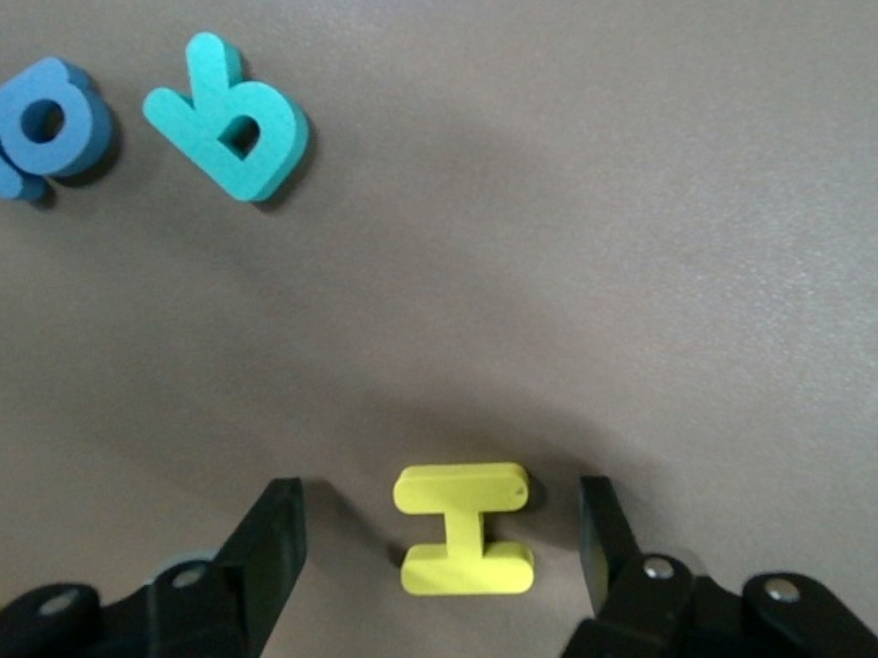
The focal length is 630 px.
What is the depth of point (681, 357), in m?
0.147
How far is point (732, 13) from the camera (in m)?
0.141
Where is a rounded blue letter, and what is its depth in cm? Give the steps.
Location: (38, 127)
Opposite edges: (5, 83), (65, 176)
Size in pixels = sqrt((65 - 5)^2 + (176 - 83)^2) = 111 px
True size: about 2.6 cm
Distance = focal length * true size / size in pixels = 630 * 2.6 / 111 = 14.8 cm
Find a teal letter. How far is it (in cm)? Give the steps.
Location: (230, 121)
Opposite edges: (190, 84), (291, 174)
Size in pixels = sqrt((291 - 190)^2 + (174 - 84)^2) = 135 px
True size: about 3.0 cm
Distance = focal length * true size / size in pixels = 630 * 3.0 / 135 = 14.0 cm
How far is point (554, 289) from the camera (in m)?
0.148
